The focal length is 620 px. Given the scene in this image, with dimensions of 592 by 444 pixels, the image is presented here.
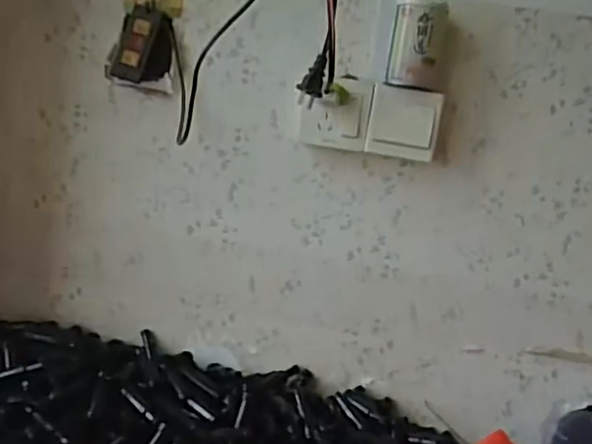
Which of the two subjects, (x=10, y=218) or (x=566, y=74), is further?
(x=10, y=218)

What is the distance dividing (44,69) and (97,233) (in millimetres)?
231

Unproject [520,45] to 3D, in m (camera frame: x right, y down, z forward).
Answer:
(0.284, -0.223, 0.771)

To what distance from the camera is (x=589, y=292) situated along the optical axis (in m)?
0.811

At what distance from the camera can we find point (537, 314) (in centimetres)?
82.0

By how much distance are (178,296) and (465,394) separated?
0.423 m

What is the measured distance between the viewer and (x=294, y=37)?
0.797 meters

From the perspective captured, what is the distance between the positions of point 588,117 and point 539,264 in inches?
7.84

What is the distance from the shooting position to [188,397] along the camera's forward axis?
0.794 meters

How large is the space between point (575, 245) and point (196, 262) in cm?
50.9

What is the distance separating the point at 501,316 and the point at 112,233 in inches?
21.63

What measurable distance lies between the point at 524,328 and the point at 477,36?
0.390 metres

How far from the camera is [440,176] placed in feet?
2.643

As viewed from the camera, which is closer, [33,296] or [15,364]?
[15,364]

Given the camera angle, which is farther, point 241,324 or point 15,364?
point 241,324

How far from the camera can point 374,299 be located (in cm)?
83.8

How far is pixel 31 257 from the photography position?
87.8 centimetres

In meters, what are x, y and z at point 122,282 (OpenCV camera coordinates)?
(-0.244, 0.086, 0.881)

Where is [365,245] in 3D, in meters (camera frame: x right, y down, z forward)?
(0.094, 0.032, 0.829)

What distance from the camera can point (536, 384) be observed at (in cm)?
82.8

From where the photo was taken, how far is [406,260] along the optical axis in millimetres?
825
